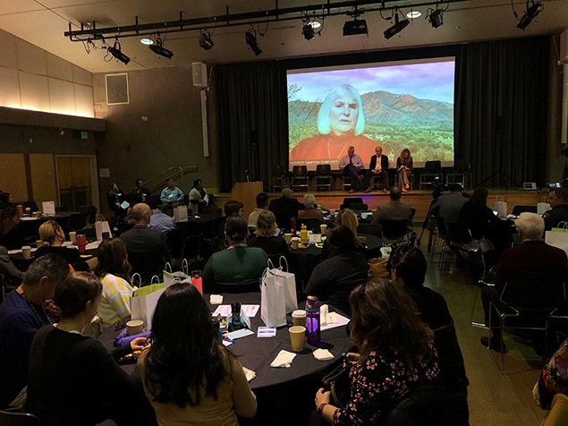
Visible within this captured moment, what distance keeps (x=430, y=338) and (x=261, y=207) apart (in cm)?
455

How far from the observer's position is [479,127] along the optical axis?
11.8 meters

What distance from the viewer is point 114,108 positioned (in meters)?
13.9

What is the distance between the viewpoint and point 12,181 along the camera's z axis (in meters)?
10.7

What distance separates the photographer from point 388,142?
12219 millimetres

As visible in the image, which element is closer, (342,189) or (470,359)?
(470,359)

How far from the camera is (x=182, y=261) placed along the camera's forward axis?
5.40 meters

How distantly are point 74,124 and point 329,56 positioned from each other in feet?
25.1

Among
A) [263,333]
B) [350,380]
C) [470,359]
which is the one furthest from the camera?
[470,359]

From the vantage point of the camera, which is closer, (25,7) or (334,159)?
(25,7)

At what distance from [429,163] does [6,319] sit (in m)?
10.7

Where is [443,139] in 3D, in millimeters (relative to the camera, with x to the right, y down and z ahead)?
(4432, -2054, 11953)

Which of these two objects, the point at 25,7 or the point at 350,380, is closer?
the point at 350,380

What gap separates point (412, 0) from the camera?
29.0 feet

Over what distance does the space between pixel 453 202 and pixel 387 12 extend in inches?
205

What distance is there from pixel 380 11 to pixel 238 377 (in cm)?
948

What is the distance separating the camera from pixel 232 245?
3.52 metres

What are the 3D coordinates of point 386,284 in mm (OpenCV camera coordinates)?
(440, 304, 1838)

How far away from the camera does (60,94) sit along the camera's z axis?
40.9 feet

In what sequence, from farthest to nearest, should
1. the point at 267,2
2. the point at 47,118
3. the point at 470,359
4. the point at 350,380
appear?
the point at 47,118, the point at 267,2, the point at 470,359, the point at 350,380

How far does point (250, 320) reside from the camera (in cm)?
269

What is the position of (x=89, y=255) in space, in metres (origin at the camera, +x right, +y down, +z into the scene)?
(-2.21, 0.48, 4.88)

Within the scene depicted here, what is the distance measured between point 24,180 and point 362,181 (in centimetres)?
885
